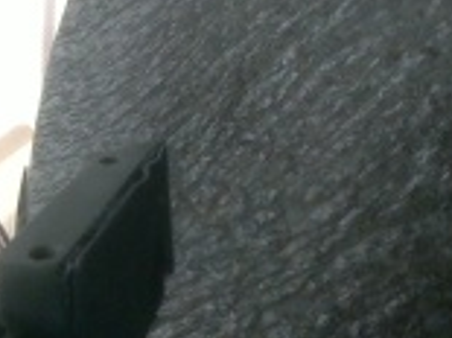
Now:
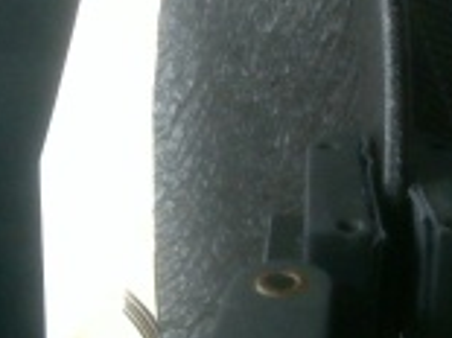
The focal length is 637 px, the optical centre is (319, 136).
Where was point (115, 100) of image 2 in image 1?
out of view
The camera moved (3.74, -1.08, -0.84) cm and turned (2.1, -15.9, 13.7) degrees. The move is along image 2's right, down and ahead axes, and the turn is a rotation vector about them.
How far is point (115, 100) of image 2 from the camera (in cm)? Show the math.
In image 1: out of view, so can't triangulate
Depth by eye ≈ 44.7 cm
